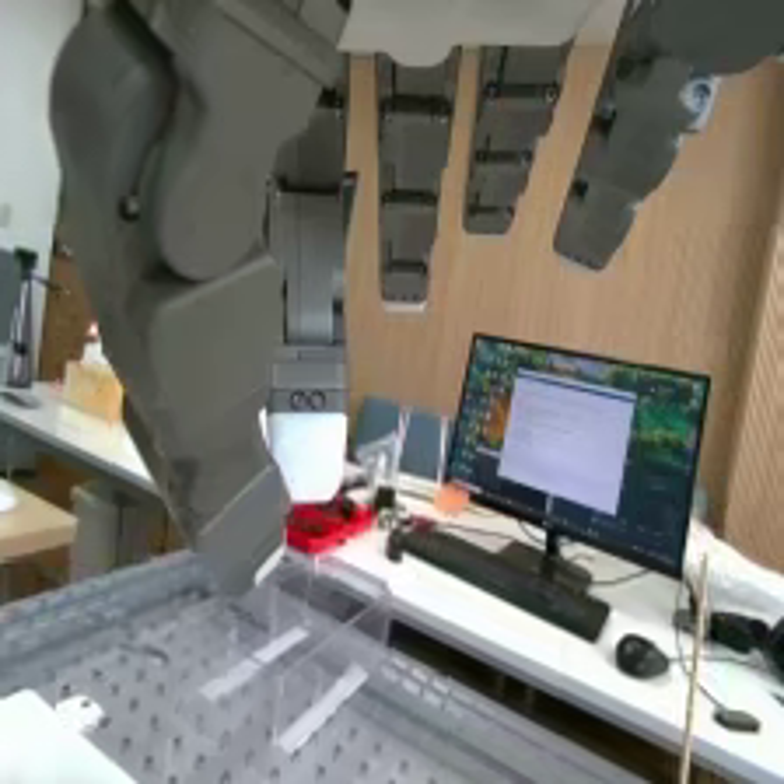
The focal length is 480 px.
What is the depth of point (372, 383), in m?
3.167
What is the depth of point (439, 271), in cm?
303.8
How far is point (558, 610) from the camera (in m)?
0.880
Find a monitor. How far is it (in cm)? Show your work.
Location: (600, 453)
Edges: (457, 434), (695, 476)
Apparent span = √((695 - 457)² + (476 - 434)²) = 242 px
True span ≈ 52.2 cm
Depth = focal length × true span / apparent span = 480 × 52.2 / 242 = 103.5 cm
